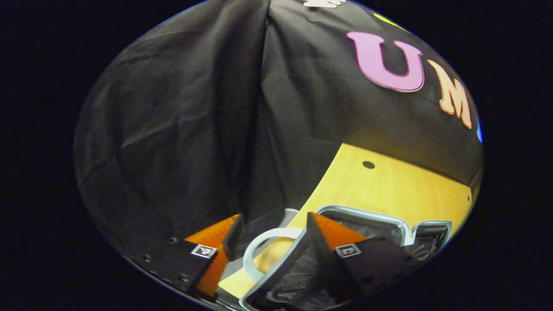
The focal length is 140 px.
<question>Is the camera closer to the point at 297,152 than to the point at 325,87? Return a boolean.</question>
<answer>False</answer>
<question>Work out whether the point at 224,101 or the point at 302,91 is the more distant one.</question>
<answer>point at 302,91</answer>
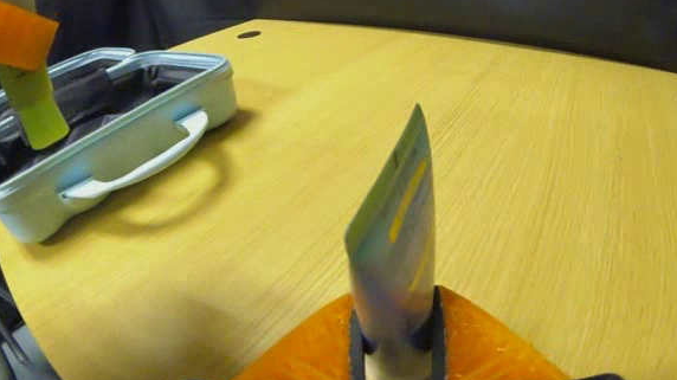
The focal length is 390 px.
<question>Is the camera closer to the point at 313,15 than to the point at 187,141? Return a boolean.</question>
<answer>False</answer>
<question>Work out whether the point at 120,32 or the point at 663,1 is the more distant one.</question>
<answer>point at 120,32</answer>
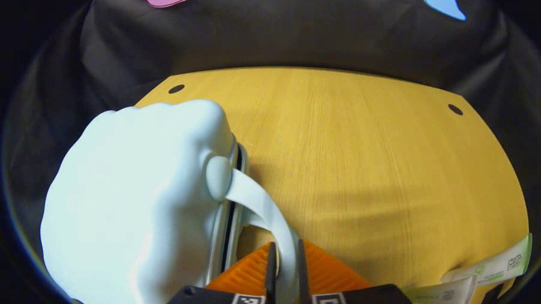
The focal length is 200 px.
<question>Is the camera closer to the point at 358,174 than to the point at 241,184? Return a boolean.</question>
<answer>False</answer>
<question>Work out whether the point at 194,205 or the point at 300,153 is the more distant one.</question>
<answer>point at 300,153</answer>
